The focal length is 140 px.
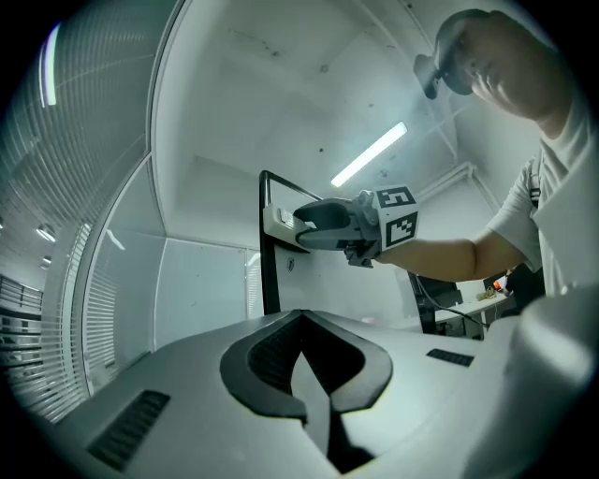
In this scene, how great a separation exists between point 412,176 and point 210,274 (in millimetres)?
3594

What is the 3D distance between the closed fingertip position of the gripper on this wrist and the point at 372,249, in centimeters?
15.5

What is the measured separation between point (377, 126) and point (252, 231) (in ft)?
8.89

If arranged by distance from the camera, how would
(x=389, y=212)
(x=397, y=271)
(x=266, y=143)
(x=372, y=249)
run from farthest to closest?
(x=266, y=143) > (x=397, y=271) > (x=372, y=249) > (x=389, y=212)

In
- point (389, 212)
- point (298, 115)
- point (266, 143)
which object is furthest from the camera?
point (266, 143)

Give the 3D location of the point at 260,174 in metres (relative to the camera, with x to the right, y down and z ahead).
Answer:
(-0.087, -0.149, 0.294)

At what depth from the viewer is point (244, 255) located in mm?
2134

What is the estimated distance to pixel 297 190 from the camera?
1.141 ft

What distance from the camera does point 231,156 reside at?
2.05m

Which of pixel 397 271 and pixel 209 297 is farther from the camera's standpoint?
pixel 209 297

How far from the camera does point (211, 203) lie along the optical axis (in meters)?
2.01

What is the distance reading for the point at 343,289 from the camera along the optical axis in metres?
0.30

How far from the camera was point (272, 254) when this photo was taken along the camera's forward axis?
0.22m

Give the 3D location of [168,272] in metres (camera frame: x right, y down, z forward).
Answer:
(-1.696, 0.416, 1.427)

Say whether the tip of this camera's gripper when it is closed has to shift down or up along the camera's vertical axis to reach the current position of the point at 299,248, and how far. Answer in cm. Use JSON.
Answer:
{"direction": "up", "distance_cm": 3.9}

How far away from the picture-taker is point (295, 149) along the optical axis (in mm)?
2134

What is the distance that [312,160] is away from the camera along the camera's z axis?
7.774 ft

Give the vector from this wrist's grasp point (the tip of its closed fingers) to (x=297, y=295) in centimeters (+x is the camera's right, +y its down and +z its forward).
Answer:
(-1.2, 3.4, 10.8)

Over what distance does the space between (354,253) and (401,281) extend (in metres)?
0.70

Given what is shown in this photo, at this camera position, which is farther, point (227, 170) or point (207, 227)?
point (227, 170)

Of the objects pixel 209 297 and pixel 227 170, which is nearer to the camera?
pixel 209 297

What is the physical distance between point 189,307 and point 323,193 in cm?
323.9

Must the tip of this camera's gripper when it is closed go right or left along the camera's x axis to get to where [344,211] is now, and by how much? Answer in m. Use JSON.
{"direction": "right", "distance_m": 0.071}

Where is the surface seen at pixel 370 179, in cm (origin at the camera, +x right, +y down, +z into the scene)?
(126.4, -110.7, 226.4)

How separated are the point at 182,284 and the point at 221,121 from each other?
7.525 ft

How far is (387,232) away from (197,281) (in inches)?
84.64

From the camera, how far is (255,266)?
217.7cm
